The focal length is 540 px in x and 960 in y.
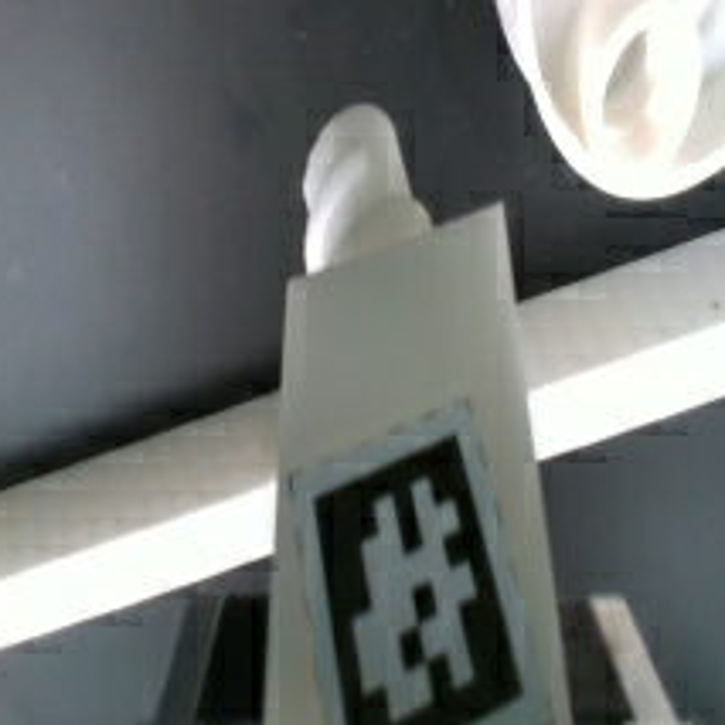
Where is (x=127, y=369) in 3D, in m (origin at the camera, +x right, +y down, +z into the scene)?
(-0.091, 0.001, 0.210)

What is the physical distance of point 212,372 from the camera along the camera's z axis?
214 mm

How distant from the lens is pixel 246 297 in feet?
0.667

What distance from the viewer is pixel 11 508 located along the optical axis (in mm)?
213

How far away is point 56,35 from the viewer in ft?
0.542

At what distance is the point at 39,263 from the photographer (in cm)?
19.1

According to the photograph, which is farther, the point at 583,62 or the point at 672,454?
the point at 672,454

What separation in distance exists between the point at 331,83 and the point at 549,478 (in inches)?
5.81

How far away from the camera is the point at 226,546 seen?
0.666ft

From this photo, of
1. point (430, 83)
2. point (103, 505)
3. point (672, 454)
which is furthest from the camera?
point (672, 454)

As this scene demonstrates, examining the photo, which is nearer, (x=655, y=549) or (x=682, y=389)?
(x=682, y=389)

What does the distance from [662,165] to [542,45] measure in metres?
0.041

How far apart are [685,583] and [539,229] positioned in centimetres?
16.5

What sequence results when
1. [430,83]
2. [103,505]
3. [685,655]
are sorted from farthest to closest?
[685,655] > [103,505] > [430,83]

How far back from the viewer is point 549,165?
195mm

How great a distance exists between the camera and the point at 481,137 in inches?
7.43

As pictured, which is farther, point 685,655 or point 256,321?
point 685,655

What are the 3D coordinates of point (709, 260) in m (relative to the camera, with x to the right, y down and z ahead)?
(0.131, -0.022, 0.202)

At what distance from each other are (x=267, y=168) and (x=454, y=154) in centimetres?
6.6

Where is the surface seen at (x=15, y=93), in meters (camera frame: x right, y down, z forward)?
(-0.110, -0.048, 0.170)

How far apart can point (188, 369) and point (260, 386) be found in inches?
1.09

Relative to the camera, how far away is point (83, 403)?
0.700 ft

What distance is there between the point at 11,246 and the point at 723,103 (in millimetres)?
238
